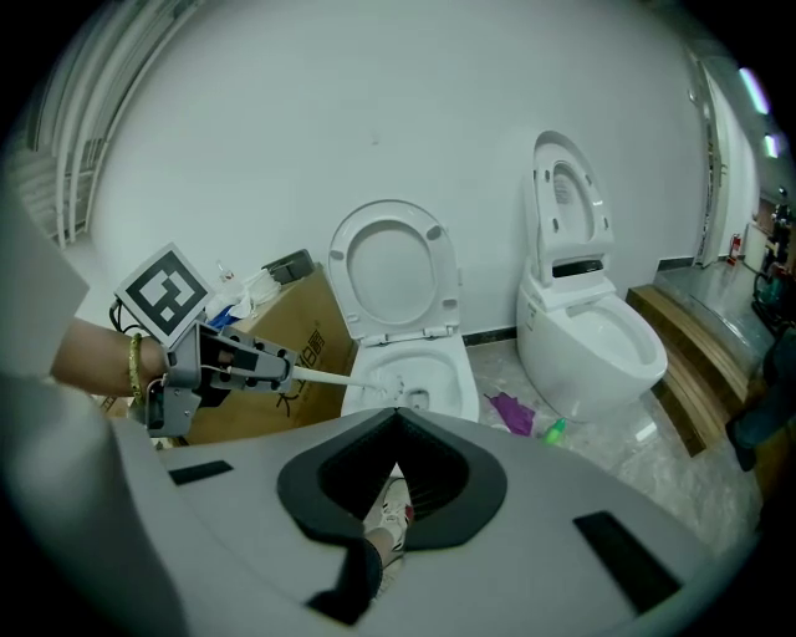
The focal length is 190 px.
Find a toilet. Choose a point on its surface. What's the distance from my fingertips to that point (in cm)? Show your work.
Where the fingertips would meet: pixel (386, 405), depth: about 10.7 cm
Toilet: pixel (393, 273), depth: about 52.2 cm
Forward = object depth - fingertip depth = 52.2 - 10.7 = 41.5 cm
Right of the fingertips: about -0.5 cm
Down from the fingertips: about -17.8 cm
Total distance = sqrt(forward^2 + right^2 + down^2) = sqrt(41.5^2 + (-0.5)^2 + (-17.8)^2) = 45.2 cm
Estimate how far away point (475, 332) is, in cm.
99.4
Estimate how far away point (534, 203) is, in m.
0.486
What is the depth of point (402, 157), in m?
0.571
